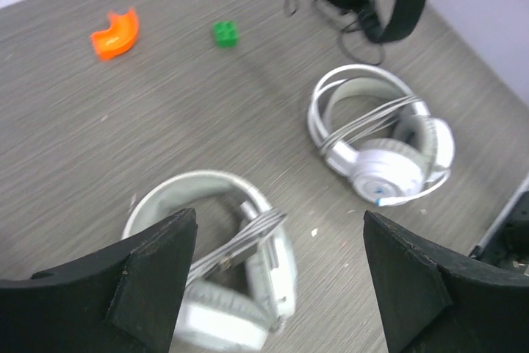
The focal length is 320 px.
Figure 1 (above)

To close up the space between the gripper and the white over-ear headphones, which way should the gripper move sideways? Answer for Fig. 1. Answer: Right
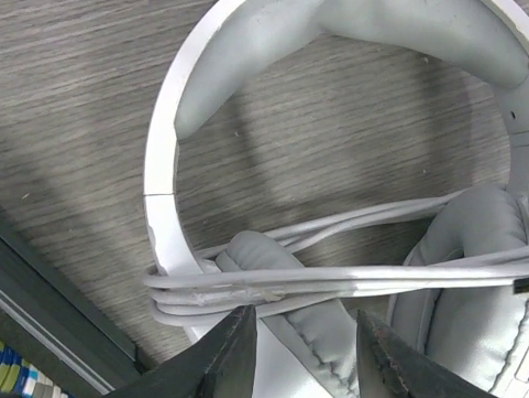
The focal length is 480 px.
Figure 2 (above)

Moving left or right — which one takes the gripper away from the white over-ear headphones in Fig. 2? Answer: Left
